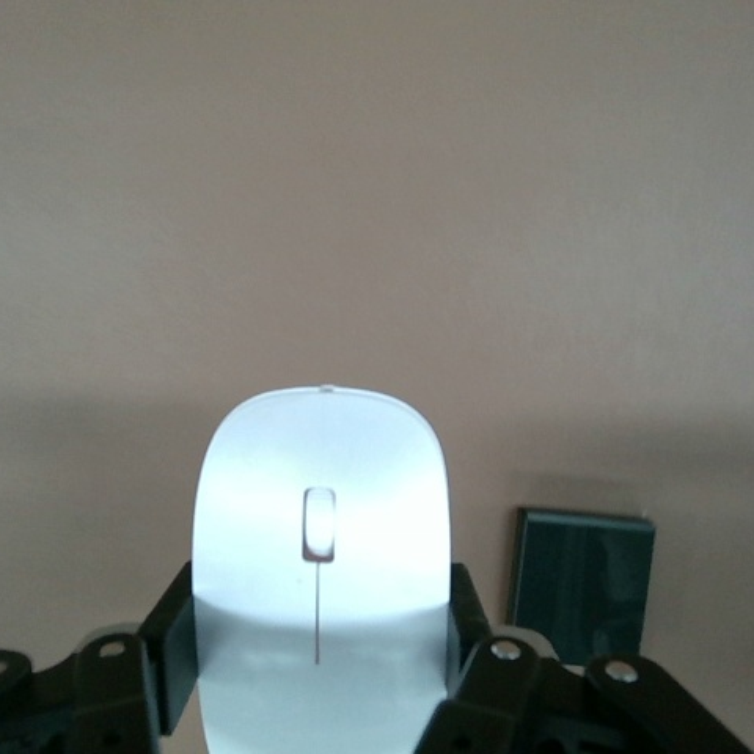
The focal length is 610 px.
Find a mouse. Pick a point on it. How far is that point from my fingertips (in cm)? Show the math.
Where the fingertips would meet: at (324, 614), depth ≈ 16.4 cm
Mouse: at (321, 549), depth ≈ 13.0 cm
Forward = object depth − fingertip depth = 13.0 − 16.4 = -3.4 cm
Right of the fingertips ≈ 0.1 cm
Down from the fingertips ≈ -2.7 cm
Total distance = √(forward² + right² + down²) = √((-3.4)² + 0.1² + (-2.7)²) = 4.3 cm
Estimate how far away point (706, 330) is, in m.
0.33
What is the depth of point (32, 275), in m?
0.33
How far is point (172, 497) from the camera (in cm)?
34.0
